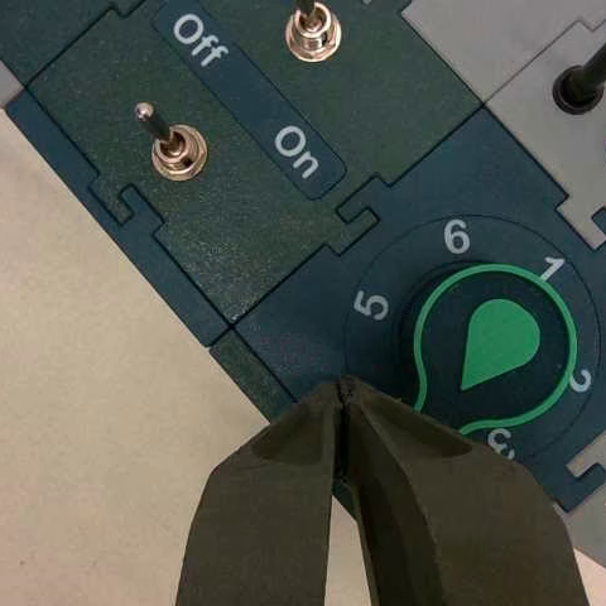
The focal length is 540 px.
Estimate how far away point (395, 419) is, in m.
0.106
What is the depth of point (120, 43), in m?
0.163
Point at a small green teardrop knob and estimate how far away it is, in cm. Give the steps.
Position in the image: (498, 345)
Opposite edges: (410, 352), (575, 339)
Apparent size = sqrt((575 - 410)^2 + (352 - 339)^2) = 166 px
Physical size ≈ 4.1 cm
Distance = focal length * physical size / apparent size = 540 * 4.1 / 166 = 13.3 cm
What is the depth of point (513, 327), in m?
0.133
